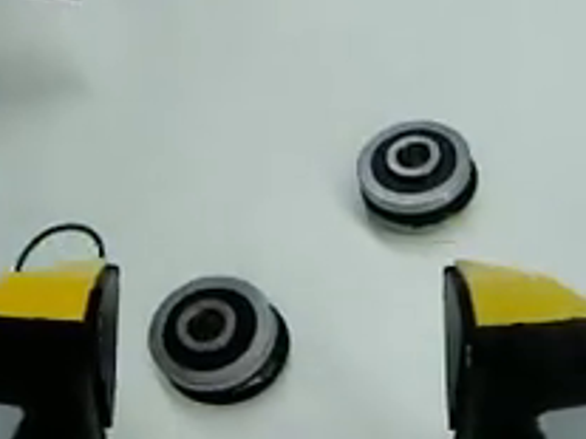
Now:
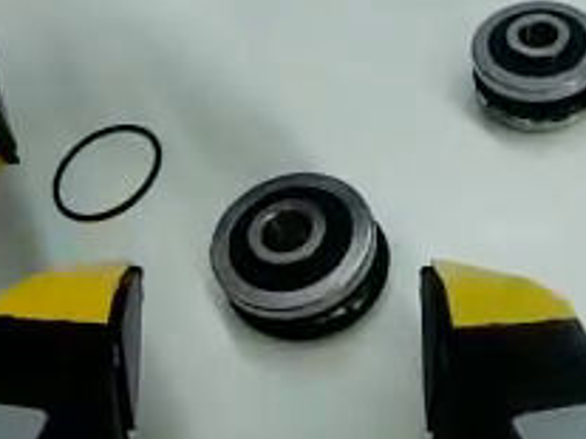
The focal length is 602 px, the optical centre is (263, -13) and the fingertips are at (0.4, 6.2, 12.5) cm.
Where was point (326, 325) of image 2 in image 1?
[244, 392]
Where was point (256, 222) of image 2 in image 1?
[182, 316]
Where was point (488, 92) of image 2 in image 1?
[372, 204]
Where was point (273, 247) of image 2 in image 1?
[196, 337]
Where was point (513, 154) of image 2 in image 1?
[397, 254]
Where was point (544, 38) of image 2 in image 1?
[419, 158]
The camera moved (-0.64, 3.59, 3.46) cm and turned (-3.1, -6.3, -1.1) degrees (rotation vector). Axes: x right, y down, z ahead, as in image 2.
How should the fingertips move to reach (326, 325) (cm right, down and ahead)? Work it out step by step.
In image 1: (244, 392)
Lens distortion: too large to triangulate
Estimated depth ≈ 12.3 cm
Right of the camera ≈ 1.5 cm
Down from the camera ≈ 7.8 cm
Offset = (right, down, depth) - fingertips = (1.5, 7.8, 12.3) - (0.4, 6.2, 12.5) = (1.1, 1.6, -0.2) cm
Would closing now pinch that exact spot? maybe
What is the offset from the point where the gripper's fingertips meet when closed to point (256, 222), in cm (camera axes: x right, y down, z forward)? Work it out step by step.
In image 1: (182, 316)
Lens distortion: too large to triangulate
Estimated depth ≈ 14.2 cm
Right of the camera ≈ -0.2 cm
Down from the camera ≈ 5.8 cm
Offset = (right, down, depth) - fingertips = (-0.2, 5.8, 14.2) - (0.4, 6.2, 12.5) = (-0.6, -0.4, 1.7) cm
Would closing now pinch that exact spot? no
